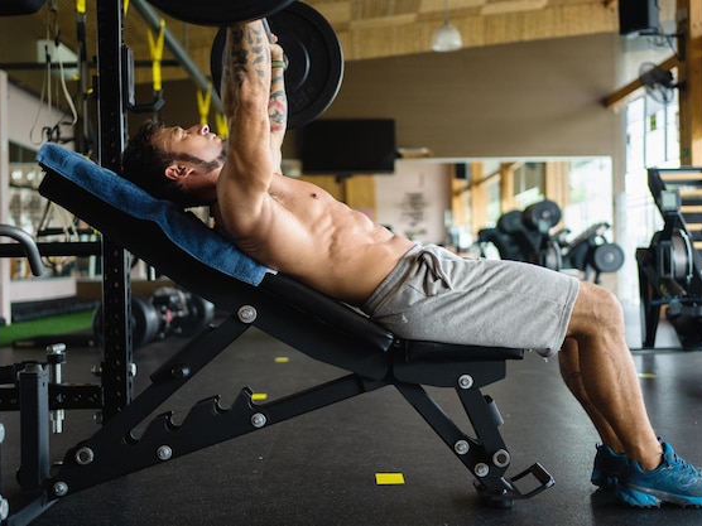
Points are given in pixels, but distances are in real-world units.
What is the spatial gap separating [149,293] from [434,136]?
442 cm

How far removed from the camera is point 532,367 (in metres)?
3.80

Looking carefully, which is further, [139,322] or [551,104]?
[551,104]

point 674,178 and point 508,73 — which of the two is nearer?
point 674,178

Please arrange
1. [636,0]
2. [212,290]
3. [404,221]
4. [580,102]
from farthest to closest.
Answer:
[404,221] → [580,102] → [636,0] → [212,290]

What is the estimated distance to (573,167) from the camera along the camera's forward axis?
10562 mm

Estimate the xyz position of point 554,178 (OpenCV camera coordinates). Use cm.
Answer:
(311, -129, 1067)

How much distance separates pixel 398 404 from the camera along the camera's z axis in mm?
2822

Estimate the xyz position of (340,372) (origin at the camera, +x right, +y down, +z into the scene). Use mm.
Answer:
(-55, 565, 3589)

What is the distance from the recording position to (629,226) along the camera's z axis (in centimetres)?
841

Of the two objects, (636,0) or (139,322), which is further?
(636,0)

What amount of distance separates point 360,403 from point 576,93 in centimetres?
705

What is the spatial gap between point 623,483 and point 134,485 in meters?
1.23

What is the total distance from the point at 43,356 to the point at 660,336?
4177mm

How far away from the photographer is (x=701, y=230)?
4.30 metres

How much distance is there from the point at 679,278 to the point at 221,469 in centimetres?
292

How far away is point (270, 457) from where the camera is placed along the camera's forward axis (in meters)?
2.09

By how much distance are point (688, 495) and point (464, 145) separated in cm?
748

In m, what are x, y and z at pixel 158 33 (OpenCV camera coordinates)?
(-1.10, -1.32, 3.99)

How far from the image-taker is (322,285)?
5.12 ft

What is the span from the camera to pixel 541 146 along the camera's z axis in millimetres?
8756

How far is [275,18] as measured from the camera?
1.94 meters

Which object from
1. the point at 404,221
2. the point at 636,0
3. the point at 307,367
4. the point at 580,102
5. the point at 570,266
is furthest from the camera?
the point at 404,221
